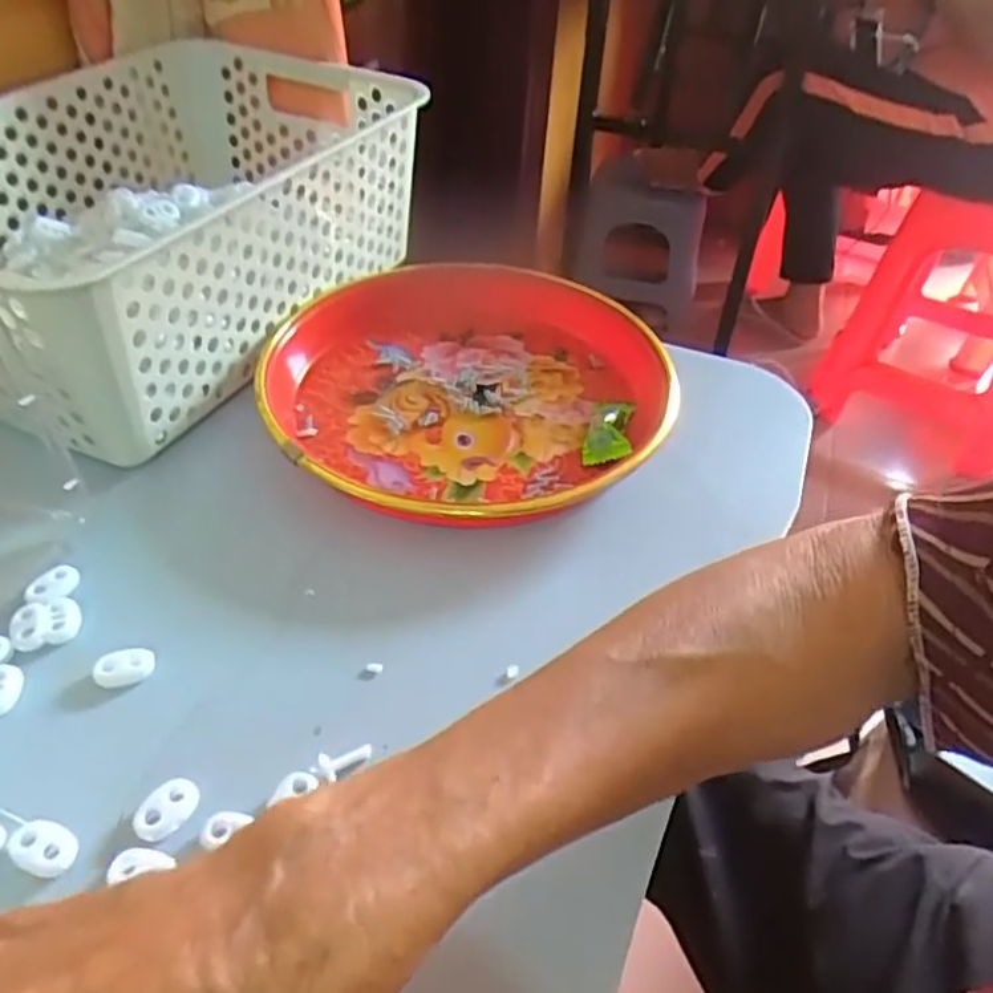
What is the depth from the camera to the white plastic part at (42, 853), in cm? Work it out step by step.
Edge pixels: (6, 848), (78, 848)
True size across the line of sight ~ 2.4 cm
Size in the image = 78 - 6 = 72 px
Focal length ~ 810 px
Distance from the camera = focal length * true size / size in the image = 810 * 2.4 / 72 = 27.0 cm
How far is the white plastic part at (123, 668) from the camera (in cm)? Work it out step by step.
Edge pixels: (91, 675), (155, 661)
True size across the line of sight ~ 2.6 cm
Size in the image = sqrt((155 - 91)**2 + (675 - 661)**2) = 66 px
Distance from the camera = focal length * true size / size in the image = 810 * 2.6 / 66 = 31.9 cm
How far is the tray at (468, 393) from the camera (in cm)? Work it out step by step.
Edge pixels: (255, 393), (680, 393)
True size across the line of sight ~ 22.8 cm
Size in the image = 680 - 255 = 425 px
Distance from the camera = focal length * true size / size in the image = 810 * 22.8 / 425 = 43.5 cm
